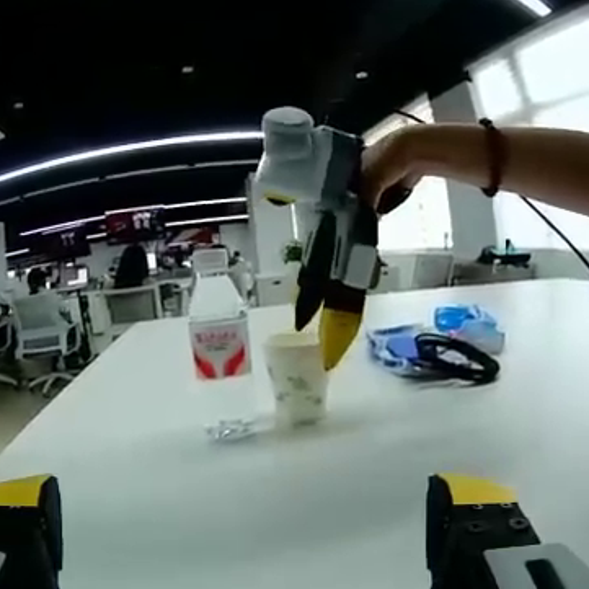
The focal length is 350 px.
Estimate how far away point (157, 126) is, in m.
3.724
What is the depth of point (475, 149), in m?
0.215
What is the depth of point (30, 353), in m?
2.592
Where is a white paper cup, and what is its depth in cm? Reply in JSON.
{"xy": [292, 354], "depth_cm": 32.3}
